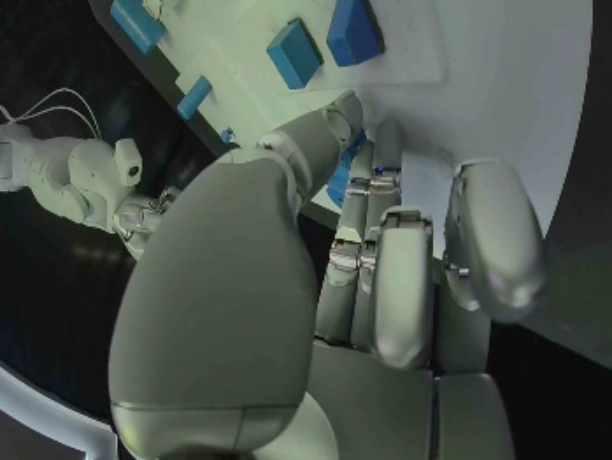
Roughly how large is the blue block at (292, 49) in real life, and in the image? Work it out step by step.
Real size: about 2.4 cm
Edges: (281, 30), (310, 80)
Size in the image = sqrt((310 - 281)^2 + (80 - 30)^2) = 58 px
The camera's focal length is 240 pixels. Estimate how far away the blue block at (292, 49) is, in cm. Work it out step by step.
Distance = focal length * real size / size in the image = 240 * 2.4 / 58 = 9.9 cm
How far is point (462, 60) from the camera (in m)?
0.075
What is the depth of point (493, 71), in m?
0.068
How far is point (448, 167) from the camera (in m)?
0.121
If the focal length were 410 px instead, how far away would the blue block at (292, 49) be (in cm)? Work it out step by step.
Distance = focal length * real size / size in the image = 410 * 2.4 / 58 = 17.0 cm
